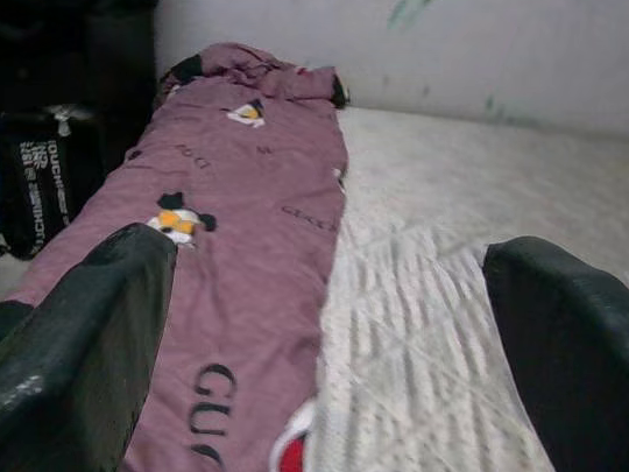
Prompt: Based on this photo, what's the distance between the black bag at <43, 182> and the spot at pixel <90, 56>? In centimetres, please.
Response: 35.2 cm

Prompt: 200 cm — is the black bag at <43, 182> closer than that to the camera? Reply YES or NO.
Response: YES

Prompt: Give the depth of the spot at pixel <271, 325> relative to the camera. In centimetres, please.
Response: 57.8 cm

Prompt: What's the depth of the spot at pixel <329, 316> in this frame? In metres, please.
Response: 0.649 m

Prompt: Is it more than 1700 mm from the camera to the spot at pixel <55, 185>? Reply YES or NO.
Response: NO

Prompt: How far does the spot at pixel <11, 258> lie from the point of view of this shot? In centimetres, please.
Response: 123.4 cm

